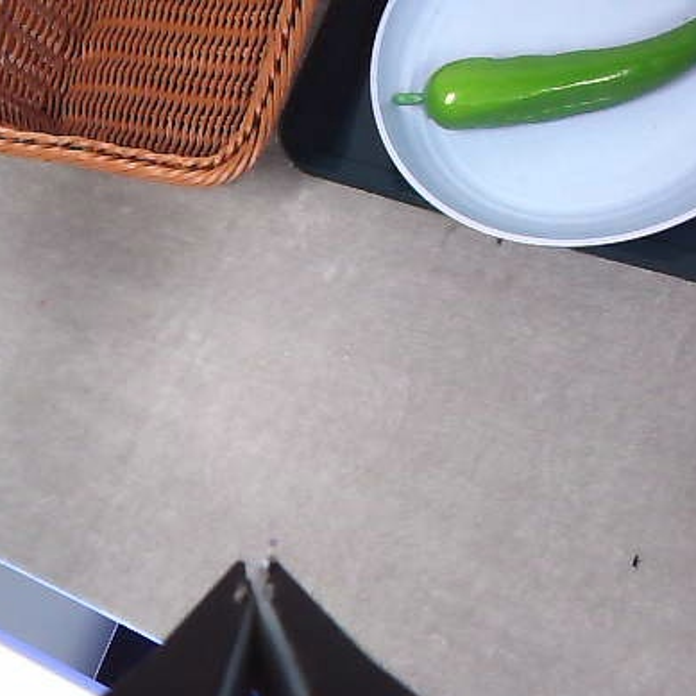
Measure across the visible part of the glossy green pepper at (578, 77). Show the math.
Physical size ~ 2.8 cm
Endpoints: (572, 50), (586, 111)
Apparent size = sqrt((586 - 572)**2 + (111 - 50)**2) = 63 px
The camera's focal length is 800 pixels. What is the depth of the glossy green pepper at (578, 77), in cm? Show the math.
Distance from the camera = focal length * physical size / apparent size = 800 * 2.8 / 63 = 35.6 cm
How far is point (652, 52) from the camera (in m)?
0.36
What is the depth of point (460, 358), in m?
0.40
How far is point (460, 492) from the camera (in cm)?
38.5
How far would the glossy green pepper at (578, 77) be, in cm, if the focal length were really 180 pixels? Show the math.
Distance from the camera = focal length * physical size / apparent size = 180 * 2.8 / 63 = 8.0 cm
